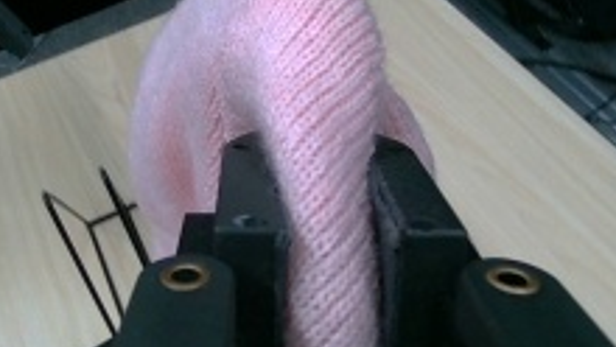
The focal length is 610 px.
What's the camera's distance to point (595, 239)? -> 19.3 in
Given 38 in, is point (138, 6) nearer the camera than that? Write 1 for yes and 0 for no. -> 0
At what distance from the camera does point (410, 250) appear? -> 3.1 in
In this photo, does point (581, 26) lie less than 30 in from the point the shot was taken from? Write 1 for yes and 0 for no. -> 0
